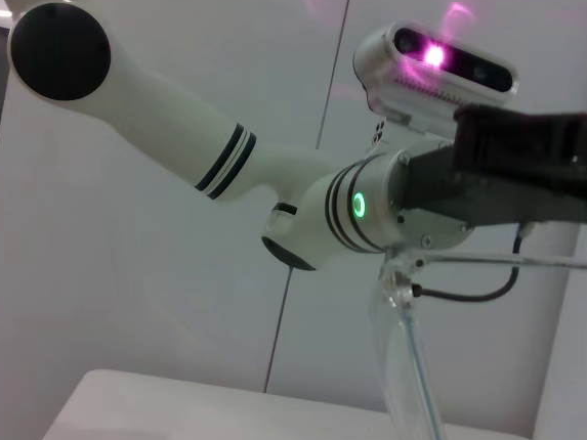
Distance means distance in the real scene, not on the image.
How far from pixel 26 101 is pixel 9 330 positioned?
28.8cm

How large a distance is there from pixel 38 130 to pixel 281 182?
44.9 centimetres

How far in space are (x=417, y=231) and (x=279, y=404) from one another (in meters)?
0.51

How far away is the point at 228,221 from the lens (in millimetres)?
805

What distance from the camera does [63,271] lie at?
2.617 feet

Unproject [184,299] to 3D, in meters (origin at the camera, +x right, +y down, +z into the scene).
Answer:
(-0.141, 0.104, 0.813)

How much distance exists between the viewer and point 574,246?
834 mm

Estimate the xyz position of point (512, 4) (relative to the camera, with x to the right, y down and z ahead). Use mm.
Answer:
(281, -277, 795)

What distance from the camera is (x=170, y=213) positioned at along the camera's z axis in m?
0.80

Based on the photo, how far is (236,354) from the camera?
32.52 inches

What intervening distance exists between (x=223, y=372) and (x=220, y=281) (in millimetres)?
123

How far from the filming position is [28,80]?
386 millimetres

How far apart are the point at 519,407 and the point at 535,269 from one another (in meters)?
0.20

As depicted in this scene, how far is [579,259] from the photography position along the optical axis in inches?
31.98

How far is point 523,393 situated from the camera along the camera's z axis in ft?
2.83

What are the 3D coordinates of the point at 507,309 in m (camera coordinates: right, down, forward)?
(0.292, 0.122, 0.846)

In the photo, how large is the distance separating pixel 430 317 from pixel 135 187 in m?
0.42

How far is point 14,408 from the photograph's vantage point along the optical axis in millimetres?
812
